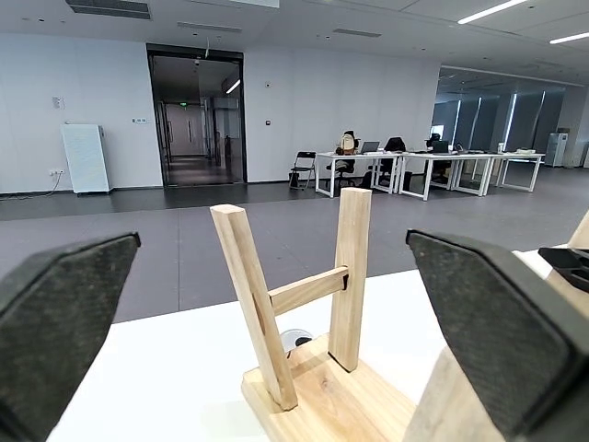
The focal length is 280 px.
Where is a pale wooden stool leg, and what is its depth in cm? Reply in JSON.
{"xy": [230, 218], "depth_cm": 22.6}
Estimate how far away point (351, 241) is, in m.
0.301
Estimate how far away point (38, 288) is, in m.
0.063
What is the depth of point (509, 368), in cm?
6.5
